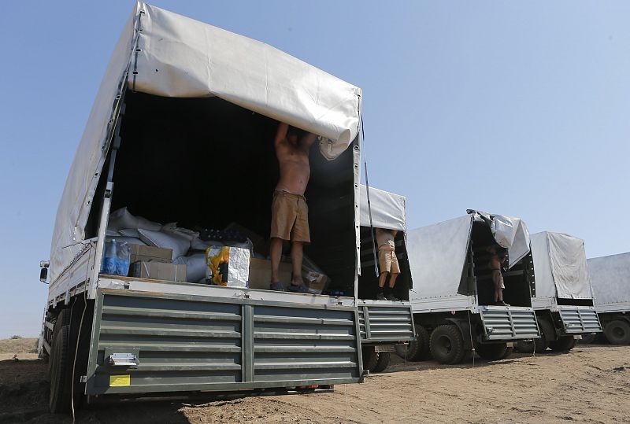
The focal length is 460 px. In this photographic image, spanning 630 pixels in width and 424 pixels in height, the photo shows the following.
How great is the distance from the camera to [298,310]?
143 inches

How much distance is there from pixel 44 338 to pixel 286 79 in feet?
21.6

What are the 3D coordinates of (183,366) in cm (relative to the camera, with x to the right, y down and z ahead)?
(-85, 99, 297)

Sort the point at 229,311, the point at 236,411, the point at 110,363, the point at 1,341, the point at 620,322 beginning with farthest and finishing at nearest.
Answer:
the point at 1,341 > the point at 620,322 > the point at 236,411 > the point at 229,311 > the point at 110,363

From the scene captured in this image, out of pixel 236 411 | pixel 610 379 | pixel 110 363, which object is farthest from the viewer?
pixel 610 379

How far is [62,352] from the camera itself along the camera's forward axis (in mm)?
3621

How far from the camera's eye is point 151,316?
2934mm

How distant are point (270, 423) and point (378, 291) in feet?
14.4

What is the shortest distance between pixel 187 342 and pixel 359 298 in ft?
17.3

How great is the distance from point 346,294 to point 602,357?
30.8 ft

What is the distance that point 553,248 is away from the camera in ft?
40.3

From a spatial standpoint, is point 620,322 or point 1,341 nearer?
point 620,322

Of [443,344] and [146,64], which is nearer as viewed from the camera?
[146,64]

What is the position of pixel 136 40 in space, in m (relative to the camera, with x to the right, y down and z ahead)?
(-1.21, -1.17, 3.14)

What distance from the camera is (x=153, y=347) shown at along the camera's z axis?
113 inches

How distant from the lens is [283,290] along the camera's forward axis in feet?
13.4

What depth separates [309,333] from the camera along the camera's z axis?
143 inches

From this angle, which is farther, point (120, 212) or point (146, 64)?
point (120, 212)

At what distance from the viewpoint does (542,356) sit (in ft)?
37.1

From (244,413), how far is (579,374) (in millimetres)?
6569

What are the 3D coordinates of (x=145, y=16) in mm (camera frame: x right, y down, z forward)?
(-1180, -1358, 3219)

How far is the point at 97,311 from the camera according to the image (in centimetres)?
275

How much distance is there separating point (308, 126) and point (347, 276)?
5.21 feet
